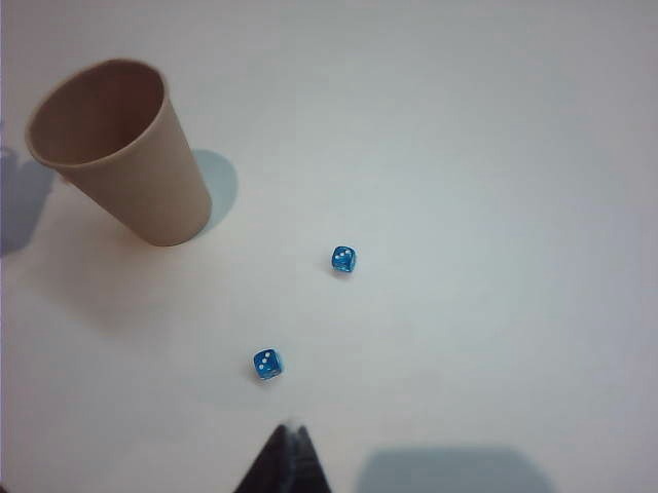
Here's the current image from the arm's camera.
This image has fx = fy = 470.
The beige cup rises 94 millimeters from the table.
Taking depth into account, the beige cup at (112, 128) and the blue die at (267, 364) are 170 millimeters apart.
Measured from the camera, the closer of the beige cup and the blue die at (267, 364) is the blue die.
